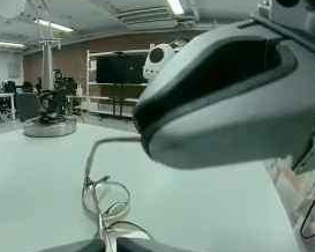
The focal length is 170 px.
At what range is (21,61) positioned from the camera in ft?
13.040

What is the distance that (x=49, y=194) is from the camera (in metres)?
0.163

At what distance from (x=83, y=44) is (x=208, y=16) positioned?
3.287 m

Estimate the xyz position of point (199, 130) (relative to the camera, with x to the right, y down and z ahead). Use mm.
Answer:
(16, 1, 69)

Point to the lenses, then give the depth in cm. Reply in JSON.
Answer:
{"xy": [105, 198], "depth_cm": 18.1}

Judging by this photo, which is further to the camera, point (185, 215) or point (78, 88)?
point (78, 88)

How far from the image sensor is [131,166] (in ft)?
0.911

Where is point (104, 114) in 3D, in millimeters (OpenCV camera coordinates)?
(-1402, -317, 4531)

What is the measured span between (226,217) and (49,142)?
13.81 inches

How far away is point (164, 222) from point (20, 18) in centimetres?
512.1

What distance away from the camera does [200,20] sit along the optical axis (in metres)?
4.199

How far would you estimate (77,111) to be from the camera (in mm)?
3694

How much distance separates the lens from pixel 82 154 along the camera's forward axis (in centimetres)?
29.3

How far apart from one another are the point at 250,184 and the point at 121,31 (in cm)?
502.6

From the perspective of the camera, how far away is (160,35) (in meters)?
4.397

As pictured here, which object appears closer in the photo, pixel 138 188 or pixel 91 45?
pixel 138 188

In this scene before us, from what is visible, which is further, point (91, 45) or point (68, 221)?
point (91, 45)

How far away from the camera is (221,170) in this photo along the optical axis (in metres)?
0.309
